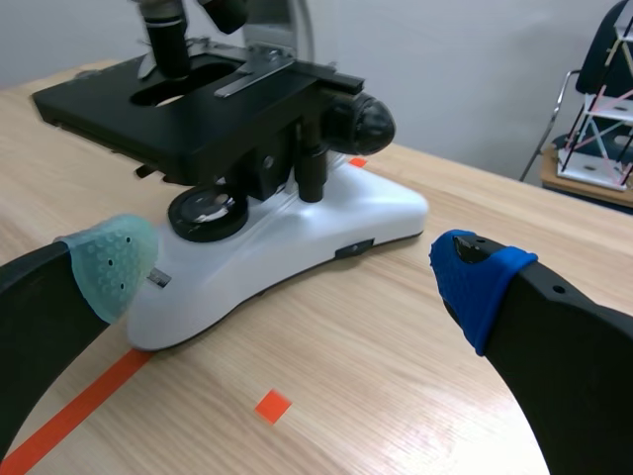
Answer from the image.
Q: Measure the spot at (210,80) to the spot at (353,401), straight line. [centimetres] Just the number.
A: 25.1
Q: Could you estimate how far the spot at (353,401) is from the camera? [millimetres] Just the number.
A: 283
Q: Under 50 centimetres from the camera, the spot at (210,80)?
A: yes
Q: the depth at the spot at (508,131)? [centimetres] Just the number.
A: 136.6
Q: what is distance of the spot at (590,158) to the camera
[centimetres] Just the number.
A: 106.6
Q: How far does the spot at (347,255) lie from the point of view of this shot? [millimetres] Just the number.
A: 372
